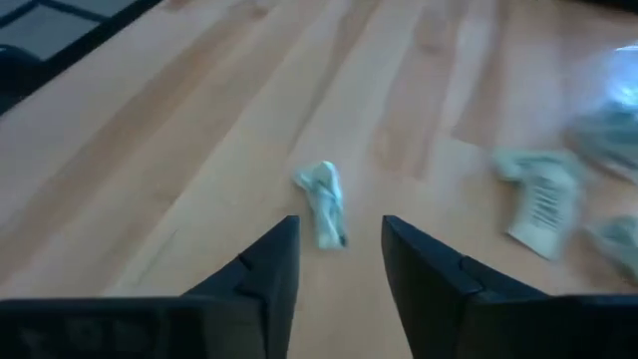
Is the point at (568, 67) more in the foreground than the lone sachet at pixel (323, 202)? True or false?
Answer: False
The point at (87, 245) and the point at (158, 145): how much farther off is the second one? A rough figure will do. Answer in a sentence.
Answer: The difference in camera distance, the point at (158, 145) minus the point at (87, 245), is 0.04 m.
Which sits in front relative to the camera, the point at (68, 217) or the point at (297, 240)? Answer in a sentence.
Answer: From the camera's viewpoint, the closer of the point at (68, 217) and the point at (297, 240) is the point at (297, 240).
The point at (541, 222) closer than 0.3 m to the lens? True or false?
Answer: True
